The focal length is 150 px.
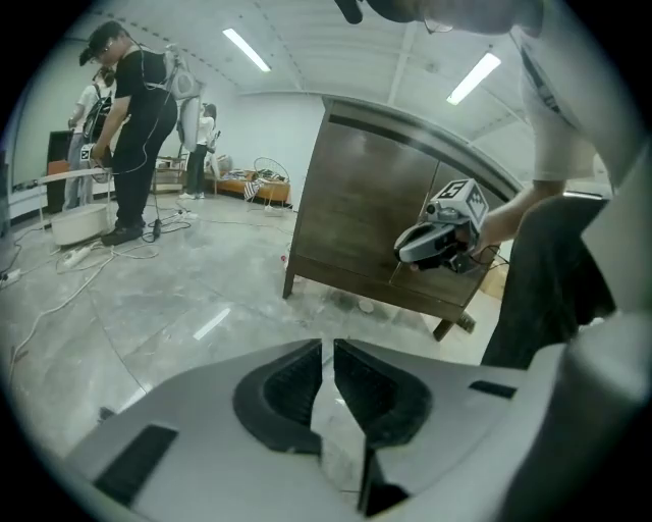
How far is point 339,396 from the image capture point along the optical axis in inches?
12.73

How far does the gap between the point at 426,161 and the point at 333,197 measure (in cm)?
32.1

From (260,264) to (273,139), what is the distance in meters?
3.598

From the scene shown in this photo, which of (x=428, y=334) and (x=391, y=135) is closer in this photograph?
(x=391, y=135)

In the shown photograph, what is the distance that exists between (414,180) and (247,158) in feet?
13.688

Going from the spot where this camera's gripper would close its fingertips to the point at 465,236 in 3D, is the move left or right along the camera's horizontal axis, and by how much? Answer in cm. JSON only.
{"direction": "right", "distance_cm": 19.8}

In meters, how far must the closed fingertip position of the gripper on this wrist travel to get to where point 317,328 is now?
0.464

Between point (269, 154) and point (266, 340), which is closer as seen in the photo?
point (266, 340)

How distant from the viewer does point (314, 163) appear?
1.441ft

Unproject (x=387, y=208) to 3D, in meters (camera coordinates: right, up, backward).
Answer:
(0.186, 0.163, -0.456)

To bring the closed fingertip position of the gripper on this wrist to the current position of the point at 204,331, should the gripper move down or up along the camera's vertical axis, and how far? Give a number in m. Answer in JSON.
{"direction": "down", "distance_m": 0.165}

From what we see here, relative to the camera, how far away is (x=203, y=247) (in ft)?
2.637

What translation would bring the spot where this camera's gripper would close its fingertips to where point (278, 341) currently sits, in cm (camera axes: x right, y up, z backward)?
(-16.5, -20.1, -32.7)

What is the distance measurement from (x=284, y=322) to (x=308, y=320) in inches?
3.50

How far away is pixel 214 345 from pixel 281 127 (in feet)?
13.543

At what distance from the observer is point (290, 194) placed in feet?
10.847

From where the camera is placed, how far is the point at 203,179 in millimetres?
1990

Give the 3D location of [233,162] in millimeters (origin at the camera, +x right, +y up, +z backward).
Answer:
(-2411, 2476, -3164)

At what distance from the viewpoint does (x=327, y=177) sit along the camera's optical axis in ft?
1.477

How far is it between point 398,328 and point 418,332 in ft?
0.363

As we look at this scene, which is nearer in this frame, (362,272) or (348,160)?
(348,160)

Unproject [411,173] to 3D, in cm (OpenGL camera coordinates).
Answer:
(25.6, 26.8, -40.9)

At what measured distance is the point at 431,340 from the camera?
608 millimetres

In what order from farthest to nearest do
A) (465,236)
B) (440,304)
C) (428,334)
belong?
1. (428,334)
2. (440,304)
3. (465,236)

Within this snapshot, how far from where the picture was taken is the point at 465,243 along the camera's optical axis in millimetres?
195

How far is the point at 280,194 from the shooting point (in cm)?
310.9

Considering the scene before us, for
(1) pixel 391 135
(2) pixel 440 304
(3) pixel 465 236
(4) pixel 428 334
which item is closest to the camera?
(3) pixel 465 236
